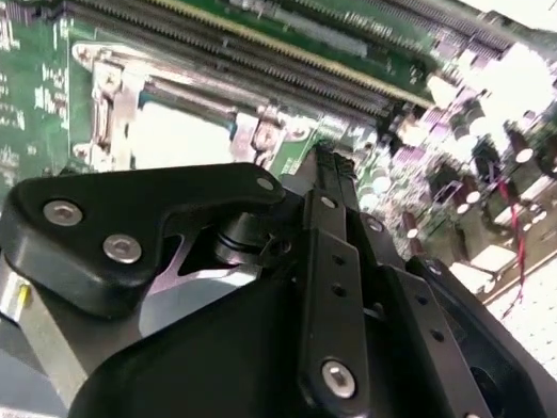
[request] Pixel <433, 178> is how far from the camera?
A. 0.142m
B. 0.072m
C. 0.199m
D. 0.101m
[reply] C. 0.199m
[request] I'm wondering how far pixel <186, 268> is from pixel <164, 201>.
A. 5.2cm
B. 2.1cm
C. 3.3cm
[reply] B. 2.1cm
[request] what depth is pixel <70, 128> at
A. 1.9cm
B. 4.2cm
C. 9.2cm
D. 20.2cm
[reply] D. 20.2cm
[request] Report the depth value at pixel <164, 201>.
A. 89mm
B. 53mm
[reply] A. 89mm
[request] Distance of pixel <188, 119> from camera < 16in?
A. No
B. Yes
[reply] B. Yes
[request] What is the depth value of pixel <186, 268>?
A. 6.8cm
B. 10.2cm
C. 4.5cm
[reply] B. 10.2cm
